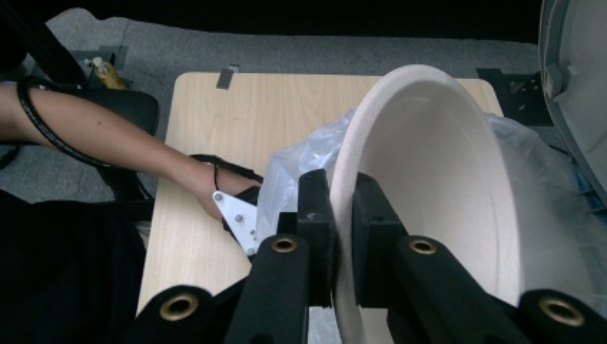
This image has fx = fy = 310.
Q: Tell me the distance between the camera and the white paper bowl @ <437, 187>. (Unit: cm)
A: 17
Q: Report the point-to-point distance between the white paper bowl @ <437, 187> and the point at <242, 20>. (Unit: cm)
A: 127
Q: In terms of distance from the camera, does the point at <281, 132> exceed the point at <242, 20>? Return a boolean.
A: False
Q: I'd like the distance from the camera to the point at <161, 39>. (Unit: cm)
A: 141
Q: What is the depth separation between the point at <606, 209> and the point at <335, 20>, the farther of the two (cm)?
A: 103
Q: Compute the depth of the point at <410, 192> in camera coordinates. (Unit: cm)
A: 18
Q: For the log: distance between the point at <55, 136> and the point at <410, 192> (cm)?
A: 42
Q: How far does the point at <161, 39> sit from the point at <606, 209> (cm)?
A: 160
